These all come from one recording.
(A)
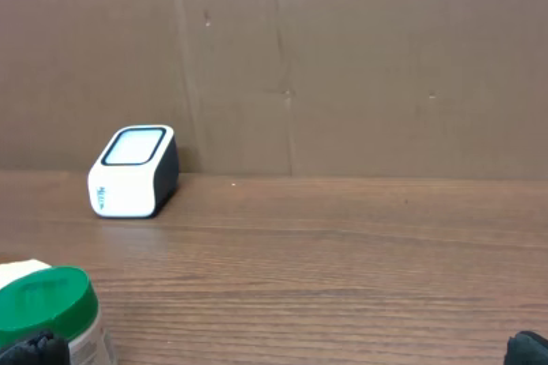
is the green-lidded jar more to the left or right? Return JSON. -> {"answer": "left"}
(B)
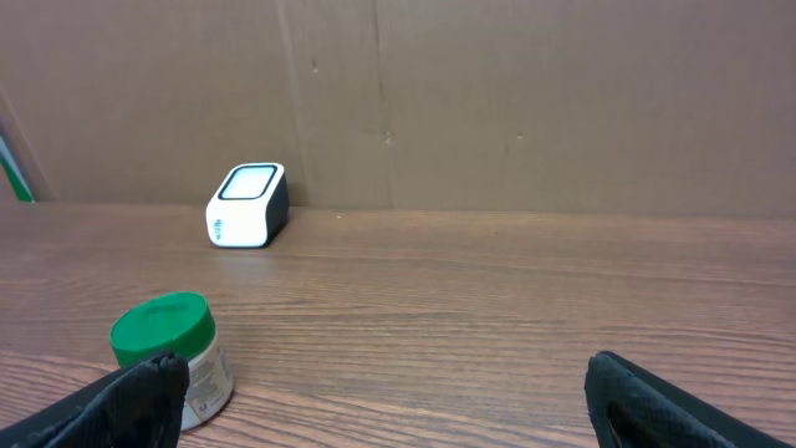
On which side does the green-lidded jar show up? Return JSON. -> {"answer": "left"}
